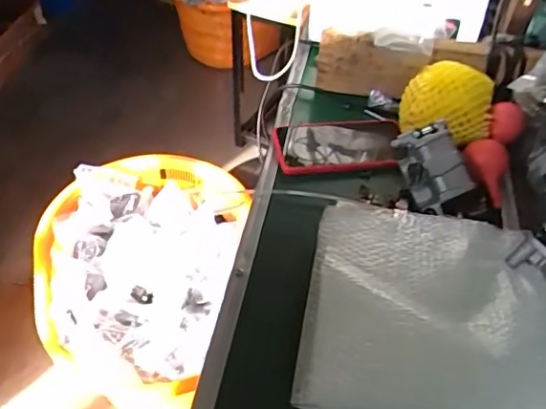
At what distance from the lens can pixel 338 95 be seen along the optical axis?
0.726 meters

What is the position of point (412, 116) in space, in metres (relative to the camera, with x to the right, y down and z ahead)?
(0.164, -0.104, 0.631)

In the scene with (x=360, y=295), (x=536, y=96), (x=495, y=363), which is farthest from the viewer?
(x=536, y=96)

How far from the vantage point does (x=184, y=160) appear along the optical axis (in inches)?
52.20

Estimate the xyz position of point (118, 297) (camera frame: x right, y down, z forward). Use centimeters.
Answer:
(-30.6, 18.4, 106.2)

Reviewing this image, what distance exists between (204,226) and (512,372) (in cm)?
89.9

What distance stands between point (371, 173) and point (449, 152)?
99mm

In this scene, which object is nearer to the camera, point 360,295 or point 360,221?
point 360,295

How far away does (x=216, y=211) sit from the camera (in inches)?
49.51

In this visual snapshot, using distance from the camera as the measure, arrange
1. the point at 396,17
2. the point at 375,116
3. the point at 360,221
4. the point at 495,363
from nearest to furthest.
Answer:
the point at 495,363 → the point at 360,221 → the point at 375,116 → the point at 396,17

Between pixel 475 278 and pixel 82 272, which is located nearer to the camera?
pixel 475 278

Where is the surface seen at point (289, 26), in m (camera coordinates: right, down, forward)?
(0.043, -0.472, 1.423)

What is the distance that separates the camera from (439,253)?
0.481 meters

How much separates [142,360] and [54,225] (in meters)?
0.352

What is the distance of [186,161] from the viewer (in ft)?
4.355

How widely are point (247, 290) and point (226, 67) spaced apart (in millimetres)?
1690

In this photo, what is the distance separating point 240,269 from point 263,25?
110.2 cm

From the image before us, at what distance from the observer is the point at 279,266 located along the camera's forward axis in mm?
522

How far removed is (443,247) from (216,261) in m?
0.710

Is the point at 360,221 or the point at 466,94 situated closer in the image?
the point at 360,221

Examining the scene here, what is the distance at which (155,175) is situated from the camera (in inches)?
51.62

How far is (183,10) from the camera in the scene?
6.587 ft

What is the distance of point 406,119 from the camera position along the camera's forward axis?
0.636m
